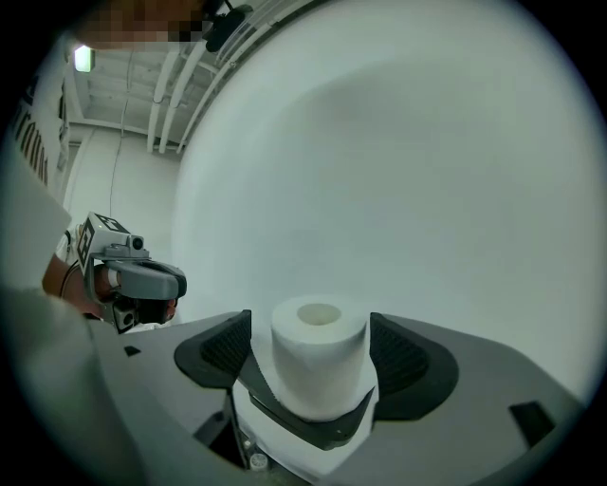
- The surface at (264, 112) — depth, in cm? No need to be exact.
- roughly 29cm
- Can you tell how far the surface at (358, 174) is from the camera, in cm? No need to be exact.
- roughly 16cm
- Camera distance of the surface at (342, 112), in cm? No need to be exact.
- roughly 17cm
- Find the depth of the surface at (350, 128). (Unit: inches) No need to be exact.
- roughly 6in
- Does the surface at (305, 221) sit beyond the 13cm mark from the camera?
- yep
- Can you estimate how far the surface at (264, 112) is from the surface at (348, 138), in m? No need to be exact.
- roughly 0.29m
